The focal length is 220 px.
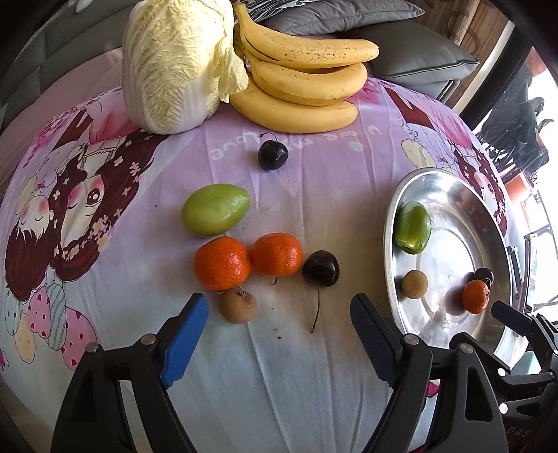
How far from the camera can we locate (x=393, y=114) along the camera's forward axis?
0.263 metres

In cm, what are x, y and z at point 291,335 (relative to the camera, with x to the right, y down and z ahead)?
(1.0, 7.1, 14.7)

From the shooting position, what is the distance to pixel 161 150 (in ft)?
0.641

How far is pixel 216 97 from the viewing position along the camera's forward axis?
0.590 feet

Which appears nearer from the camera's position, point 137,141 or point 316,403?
point 316,403

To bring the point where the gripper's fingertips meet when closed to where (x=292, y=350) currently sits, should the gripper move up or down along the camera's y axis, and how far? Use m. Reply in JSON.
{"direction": "down", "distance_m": 0.047}

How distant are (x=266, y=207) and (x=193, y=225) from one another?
0.065 metres

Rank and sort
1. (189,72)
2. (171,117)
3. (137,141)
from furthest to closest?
(137,141) → (171,117) → (189,72)

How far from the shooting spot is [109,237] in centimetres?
15.7

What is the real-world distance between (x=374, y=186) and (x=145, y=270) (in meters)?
0.229

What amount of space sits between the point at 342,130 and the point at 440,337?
10.36 inches

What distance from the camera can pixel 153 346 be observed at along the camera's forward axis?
0.065 meters

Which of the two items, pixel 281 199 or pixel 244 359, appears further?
pixel 281 199

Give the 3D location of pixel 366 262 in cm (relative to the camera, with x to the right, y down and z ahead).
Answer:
(7.6, 2.0, 17.3)

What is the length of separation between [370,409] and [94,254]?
287 millimetres

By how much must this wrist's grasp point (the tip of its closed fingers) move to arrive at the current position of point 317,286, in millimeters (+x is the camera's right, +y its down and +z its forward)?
(31, 2, 33)

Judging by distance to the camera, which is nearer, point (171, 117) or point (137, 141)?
point (171, 117)

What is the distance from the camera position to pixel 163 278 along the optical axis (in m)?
0.152

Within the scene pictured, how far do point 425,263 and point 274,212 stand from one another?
0.162 meters

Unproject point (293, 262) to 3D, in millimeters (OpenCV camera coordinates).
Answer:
(10, 15, 144)

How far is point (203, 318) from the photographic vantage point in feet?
0.346

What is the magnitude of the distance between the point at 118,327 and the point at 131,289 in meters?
0.037

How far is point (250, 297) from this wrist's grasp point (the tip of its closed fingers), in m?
0.023

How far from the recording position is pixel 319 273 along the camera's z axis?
0.153 m

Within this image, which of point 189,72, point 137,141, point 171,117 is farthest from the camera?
point 137,141

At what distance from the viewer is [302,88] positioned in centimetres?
17.6

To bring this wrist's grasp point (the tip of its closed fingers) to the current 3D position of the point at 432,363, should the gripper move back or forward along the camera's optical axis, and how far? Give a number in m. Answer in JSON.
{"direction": "back", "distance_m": 0.075}
